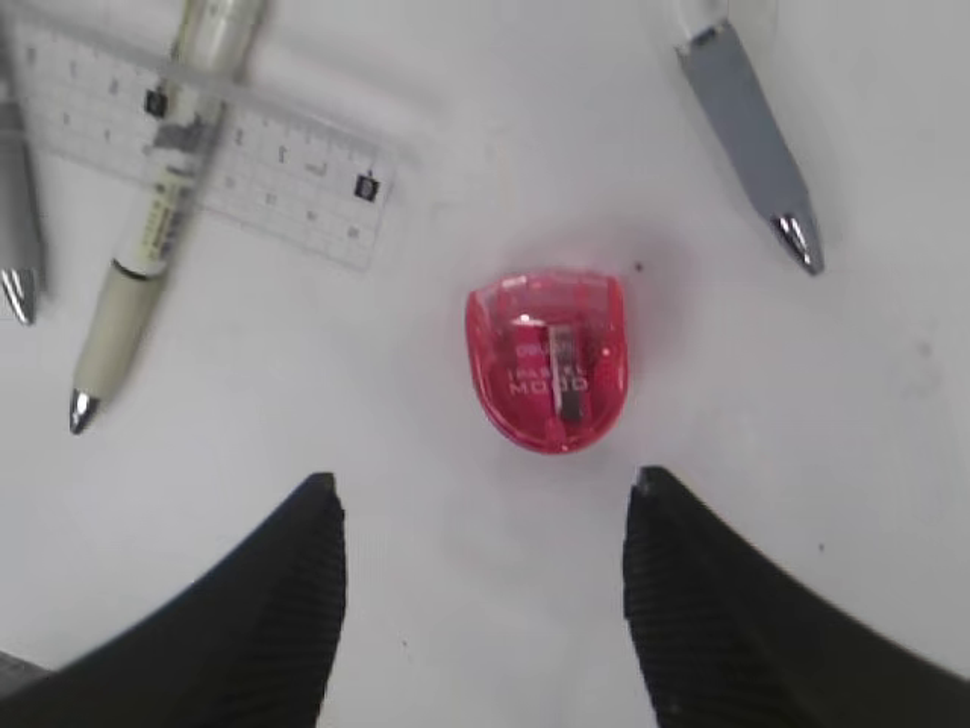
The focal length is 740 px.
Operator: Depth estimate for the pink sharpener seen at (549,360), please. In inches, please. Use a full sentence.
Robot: In this image, the depth of the pink sharpener seen at (549,360) is roughly 6.7 inches.
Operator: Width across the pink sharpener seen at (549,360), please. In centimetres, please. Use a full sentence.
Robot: Edge to edge, the pink sharpener seen at (549,360) spans 3.6 centimetres.
